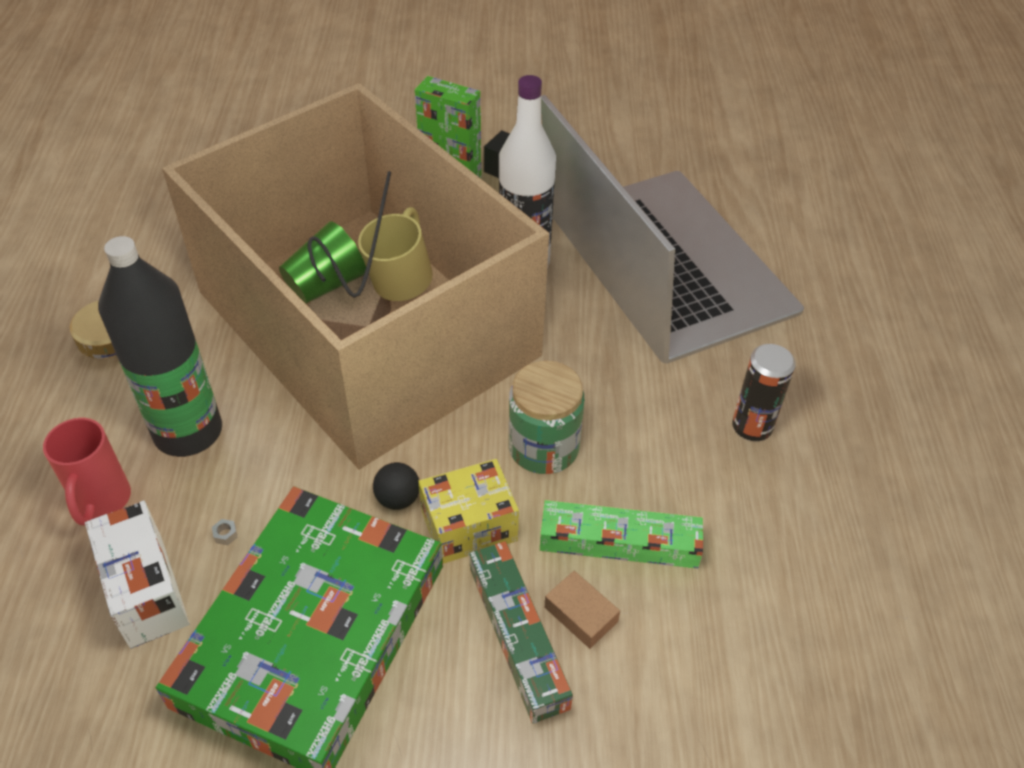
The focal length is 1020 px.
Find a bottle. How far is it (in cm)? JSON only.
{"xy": [158, 352], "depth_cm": 113.2}
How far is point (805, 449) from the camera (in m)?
1.296
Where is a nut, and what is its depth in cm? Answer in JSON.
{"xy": [221, 527], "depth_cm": 120.1}
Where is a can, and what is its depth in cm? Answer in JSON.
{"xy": [763, 392], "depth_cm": 122.5}
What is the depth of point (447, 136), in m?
1.550
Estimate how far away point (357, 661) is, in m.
1.045
